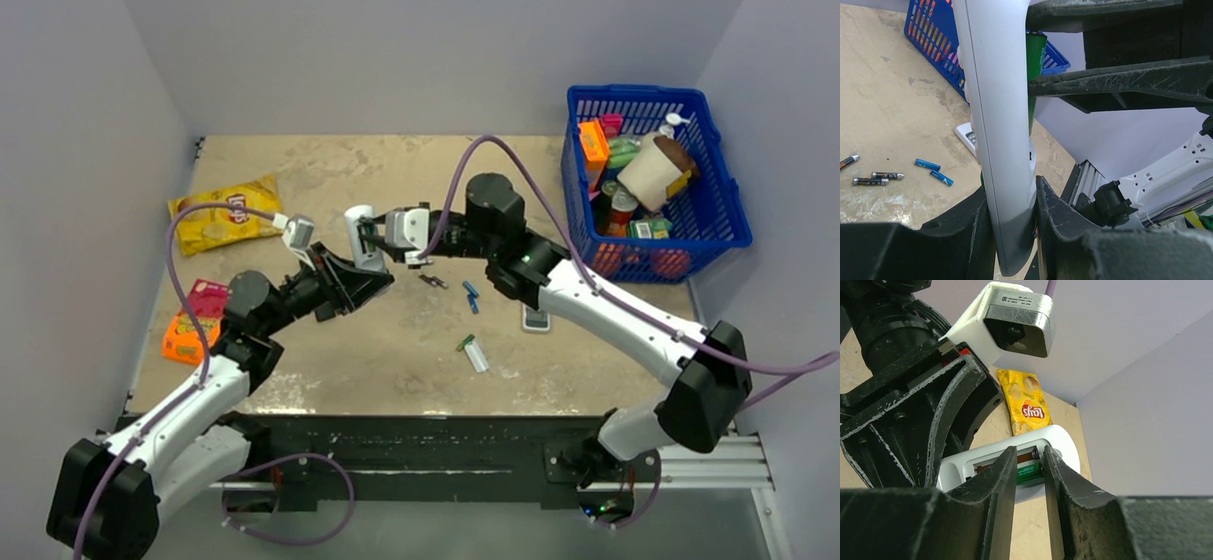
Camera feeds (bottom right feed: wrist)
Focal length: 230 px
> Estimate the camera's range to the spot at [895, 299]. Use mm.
about 171mm
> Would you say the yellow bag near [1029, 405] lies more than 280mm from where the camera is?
yes
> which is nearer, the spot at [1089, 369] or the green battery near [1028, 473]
the green battery near [1028, 473]
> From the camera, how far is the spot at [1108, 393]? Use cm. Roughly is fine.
about 80cm
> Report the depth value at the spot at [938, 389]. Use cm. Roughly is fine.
about 14cm
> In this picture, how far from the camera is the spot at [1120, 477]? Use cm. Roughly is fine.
about 66cm
